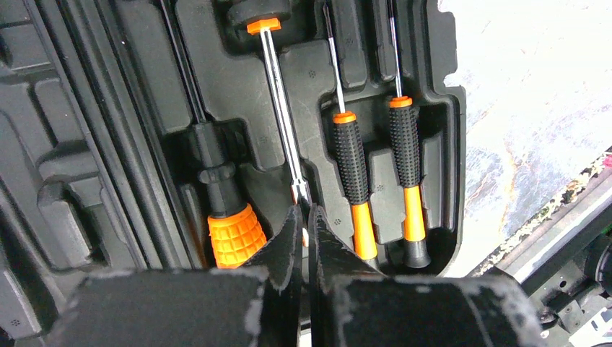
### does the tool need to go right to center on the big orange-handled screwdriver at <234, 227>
no

